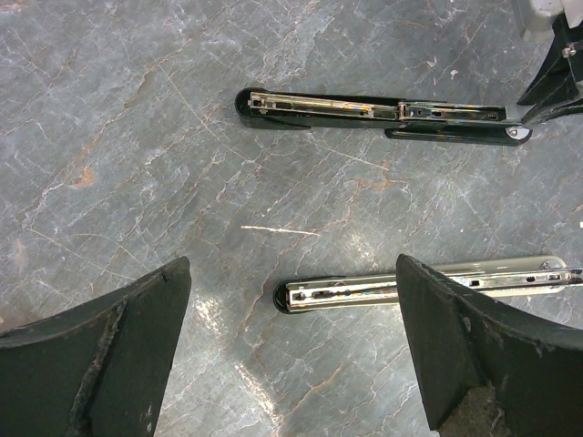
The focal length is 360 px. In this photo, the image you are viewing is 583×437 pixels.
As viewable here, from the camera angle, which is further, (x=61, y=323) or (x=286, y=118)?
(x=286, y=118)

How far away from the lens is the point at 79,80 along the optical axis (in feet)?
0.97

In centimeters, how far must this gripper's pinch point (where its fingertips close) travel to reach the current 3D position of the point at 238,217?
16.7

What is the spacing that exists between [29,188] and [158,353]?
0.25 meters

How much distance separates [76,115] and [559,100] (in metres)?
0.38

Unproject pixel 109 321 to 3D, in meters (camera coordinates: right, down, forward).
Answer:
(-0.045, 0.025, 0.086)

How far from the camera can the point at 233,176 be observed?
30.9 centimetres

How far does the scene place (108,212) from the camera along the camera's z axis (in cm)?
29.2

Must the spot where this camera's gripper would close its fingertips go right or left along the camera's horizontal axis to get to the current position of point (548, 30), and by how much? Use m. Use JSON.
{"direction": "right", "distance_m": 0.123}

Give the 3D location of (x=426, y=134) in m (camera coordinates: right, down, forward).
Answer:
(0.121, -0.079, 0.332)

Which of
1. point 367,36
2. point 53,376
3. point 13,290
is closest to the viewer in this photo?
point 53,376

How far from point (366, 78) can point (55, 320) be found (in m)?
0.32

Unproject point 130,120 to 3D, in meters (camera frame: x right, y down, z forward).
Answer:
(-0.140, -0.083, 0.299)

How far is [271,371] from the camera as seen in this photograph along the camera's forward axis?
0.994 feet

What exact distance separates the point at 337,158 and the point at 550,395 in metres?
0.28

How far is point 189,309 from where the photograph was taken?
29.6 centimetres

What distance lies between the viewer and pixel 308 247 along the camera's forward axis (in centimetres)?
31.5

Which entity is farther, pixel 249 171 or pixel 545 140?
pixel 545 140

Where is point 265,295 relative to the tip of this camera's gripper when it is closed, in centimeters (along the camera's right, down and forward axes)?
(-2.5, 4.6, 15.8)

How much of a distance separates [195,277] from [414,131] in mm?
234

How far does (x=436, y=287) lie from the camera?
10.7cm

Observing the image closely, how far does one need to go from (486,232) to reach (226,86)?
280 mm

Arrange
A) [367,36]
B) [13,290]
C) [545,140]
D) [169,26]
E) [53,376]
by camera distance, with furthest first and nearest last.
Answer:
[545,140] → [367,36] → [169,26] → [13,290] → [53,376]

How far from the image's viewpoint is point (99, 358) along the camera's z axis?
81mm

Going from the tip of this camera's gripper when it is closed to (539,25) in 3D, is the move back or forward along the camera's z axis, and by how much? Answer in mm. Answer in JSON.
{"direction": "forward", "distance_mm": 20}

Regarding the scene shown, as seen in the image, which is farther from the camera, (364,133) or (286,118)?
(364,133)

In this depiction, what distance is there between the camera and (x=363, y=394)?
31.4 cm
